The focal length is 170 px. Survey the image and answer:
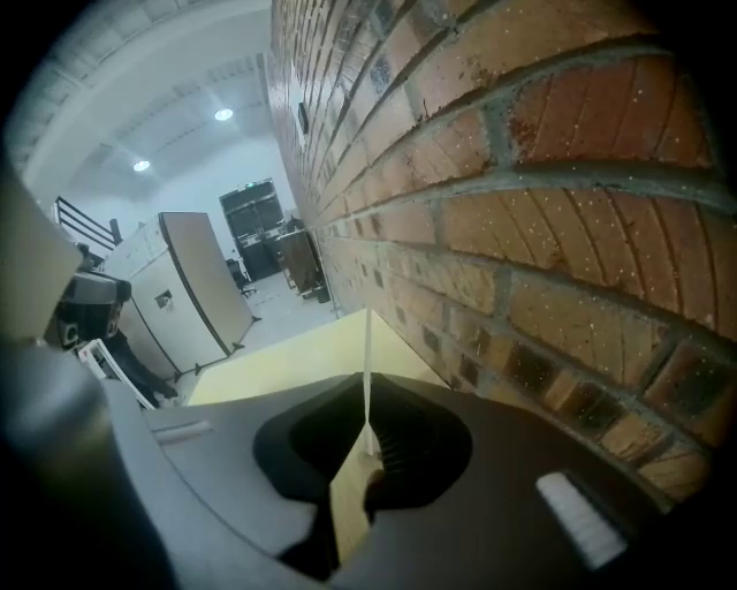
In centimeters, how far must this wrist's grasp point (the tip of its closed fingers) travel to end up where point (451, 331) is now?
15.1

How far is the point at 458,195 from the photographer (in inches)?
4.96

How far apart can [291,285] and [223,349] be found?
6.901 feet

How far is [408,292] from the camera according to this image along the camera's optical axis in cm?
28.4

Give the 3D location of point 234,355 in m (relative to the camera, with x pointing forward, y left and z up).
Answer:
(1.751, 1.664, -0.826)

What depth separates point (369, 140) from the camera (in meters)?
0.20

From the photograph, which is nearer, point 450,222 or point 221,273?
point 450,222

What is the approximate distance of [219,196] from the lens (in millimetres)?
3912

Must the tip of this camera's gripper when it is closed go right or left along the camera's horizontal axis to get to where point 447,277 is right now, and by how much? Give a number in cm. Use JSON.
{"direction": "right", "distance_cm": 9.3}

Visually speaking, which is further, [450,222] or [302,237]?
[302,237]

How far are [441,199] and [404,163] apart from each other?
66 mm

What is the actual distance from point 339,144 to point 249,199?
19.901ft

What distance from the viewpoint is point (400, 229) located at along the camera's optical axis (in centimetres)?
23.4

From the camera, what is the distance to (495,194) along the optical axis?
0.10m

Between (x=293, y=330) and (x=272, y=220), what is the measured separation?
445.5 cm

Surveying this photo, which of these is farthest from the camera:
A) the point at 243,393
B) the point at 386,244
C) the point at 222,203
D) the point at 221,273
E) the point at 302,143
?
the point at 222,203

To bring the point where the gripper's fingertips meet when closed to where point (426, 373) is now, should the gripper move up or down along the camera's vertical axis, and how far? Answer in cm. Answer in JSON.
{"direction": "down", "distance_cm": 10.5}

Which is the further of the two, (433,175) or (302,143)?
(302,143)

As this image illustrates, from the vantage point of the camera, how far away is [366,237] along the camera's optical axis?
0.37 m

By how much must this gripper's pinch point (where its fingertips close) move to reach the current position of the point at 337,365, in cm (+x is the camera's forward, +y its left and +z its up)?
(26.2, 6.3, -12.1)

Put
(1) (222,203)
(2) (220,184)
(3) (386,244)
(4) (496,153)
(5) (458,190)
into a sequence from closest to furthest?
(4) (496,153)
(5) (458,190)
(3) (386,244)
(2) (220,184)
(1) (222,203)

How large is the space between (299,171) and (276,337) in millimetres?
1878

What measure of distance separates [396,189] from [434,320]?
185mm

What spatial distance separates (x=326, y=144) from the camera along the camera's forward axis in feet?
1.18

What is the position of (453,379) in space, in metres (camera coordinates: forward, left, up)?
(0.240, -0.132, -0.144)

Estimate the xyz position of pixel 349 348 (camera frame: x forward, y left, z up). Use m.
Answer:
(0.412, 0.049, -0.148)

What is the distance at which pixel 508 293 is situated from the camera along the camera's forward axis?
117mm
